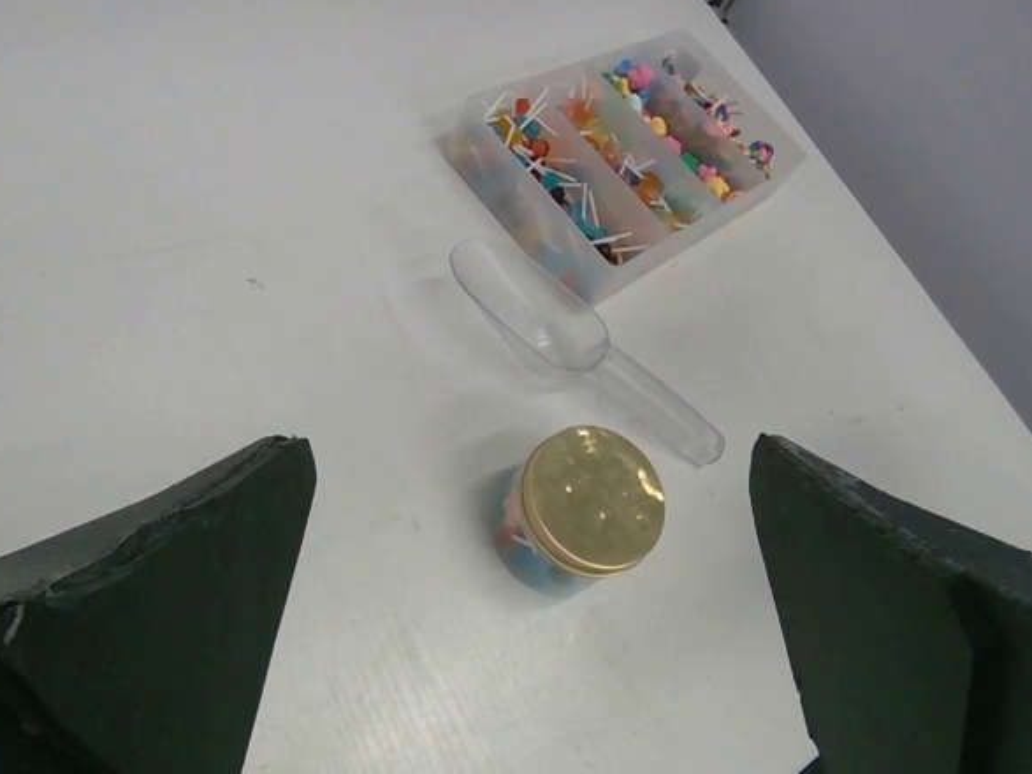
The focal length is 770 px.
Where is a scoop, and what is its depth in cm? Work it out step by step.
Position in the image: (542, 317)
Opposite edges: (453, 249), (720, 457)
Size in the image = √((720 - 453)² + (457 - 249)²) = 338 px
True size ≈ 24.2 cm
Distance from the camera = focal length · true size / size in the image = 770 · 24.2 / 338 = 55.1 cm
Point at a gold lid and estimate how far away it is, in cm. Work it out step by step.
Position in the image: (588, 484)
Opposite edges: (555, 435), (630, 567)
Size in the image = √((630 - 555)² + (567 - 435)²) = 152 px
True size ≈ 8.1 cm
Distance from the camera = focal length · true size / size in the image = 770 · 8.1 / 152 = 41.0 cm
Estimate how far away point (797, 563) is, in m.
0.12
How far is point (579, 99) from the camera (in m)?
0.65
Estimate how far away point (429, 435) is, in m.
0.48
